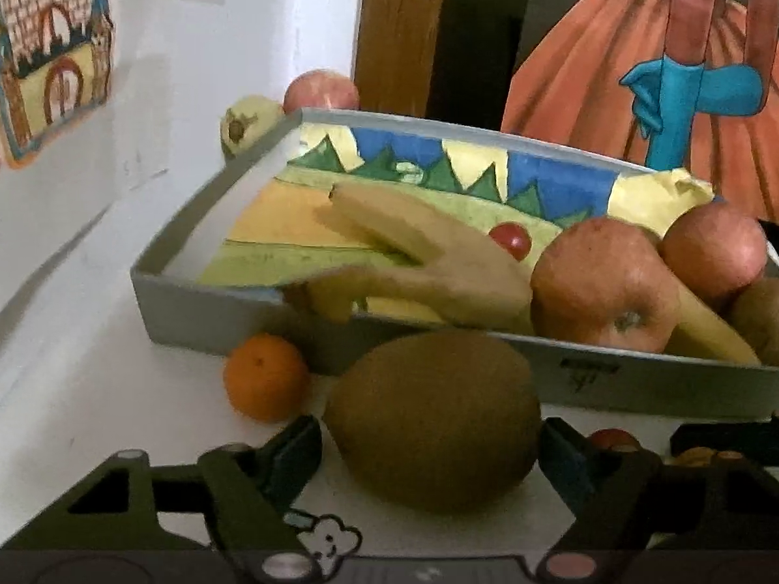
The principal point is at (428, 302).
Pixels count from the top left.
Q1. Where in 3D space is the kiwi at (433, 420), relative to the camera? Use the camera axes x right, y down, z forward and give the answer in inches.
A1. (0.1, 1.2, 5.0)

